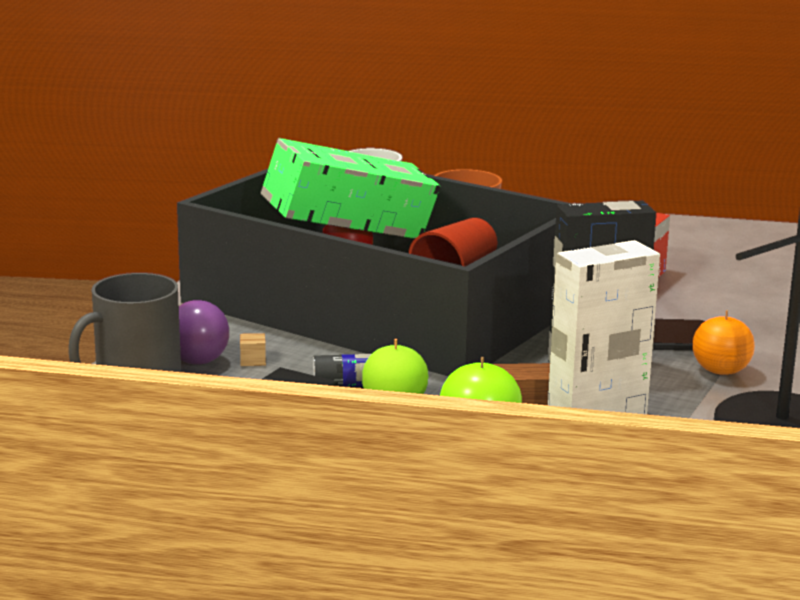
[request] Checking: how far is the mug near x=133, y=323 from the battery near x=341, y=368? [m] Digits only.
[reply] 0.21
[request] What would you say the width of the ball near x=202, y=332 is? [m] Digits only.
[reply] 0.05
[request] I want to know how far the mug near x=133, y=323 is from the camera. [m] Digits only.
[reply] 1.52
